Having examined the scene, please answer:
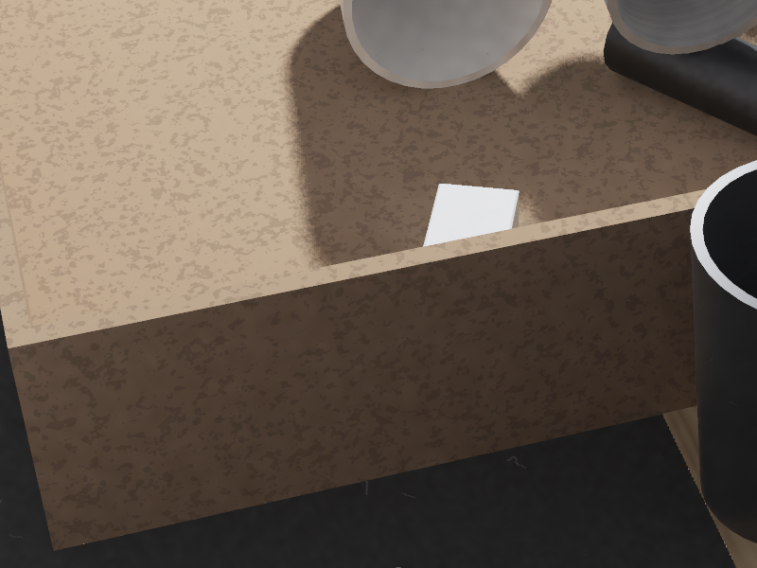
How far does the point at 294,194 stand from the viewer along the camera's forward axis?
605 millimetres

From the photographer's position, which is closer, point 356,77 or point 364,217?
point 364,217

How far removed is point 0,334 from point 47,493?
0.09m

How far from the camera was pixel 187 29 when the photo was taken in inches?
26.69

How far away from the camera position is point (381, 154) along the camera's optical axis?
619mm

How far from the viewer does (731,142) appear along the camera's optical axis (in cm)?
61.8

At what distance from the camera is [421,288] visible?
474 mm

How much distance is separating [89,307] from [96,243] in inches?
1.17

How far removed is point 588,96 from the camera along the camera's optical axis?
2.100ft

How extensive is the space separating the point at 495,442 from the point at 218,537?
8.1 cm

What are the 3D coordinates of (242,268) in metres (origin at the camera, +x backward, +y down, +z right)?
(-0.579, -0.005, -0.042)

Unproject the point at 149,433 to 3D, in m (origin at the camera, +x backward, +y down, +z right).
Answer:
(-0.481, 0.038, -0.059)

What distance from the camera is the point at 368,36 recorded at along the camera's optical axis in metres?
0.64

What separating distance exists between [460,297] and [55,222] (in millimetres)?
173

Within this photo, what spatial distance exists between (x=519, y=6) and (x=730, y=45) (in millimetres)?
76

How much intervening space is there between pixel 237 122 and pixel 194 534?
18.0cm

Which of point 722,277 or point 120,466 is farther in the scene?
point 120,466

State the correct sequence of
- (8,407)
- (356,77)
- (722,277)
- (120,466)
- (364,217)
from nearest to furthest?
(722,277), (120,466), (8,407), (364,217), (356,77)

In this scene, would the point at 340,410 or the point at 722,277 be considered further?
the point at 340,410

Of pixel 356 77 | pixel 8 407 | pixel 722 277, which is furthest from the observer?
pixel 356 77

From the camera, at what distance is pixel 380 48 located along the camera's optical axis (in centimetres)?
64.2

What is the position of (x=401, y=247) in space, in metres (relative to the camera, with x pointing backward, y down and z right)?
(-0.584, -0.011, 0.007)

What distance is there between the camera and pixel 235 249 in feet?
1.92
